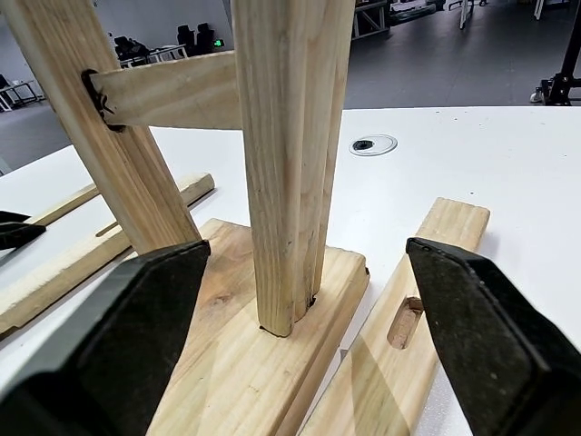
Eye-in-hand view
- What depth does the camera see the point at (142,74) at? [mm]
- 114 millimeters
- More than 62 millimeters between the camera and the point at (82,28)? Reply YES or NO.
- YES
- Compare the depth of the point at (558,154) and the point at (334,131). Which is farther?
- the point at (558,154)
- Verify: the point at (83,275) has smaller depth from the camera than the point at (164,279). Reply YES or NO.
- NO
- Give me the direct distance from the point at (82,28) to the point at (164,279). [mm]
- 135 millimeters
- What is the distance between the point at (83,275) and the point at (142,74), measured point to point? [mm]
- 210 millimeters
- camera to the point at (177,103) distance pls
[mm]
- 112 millimeters
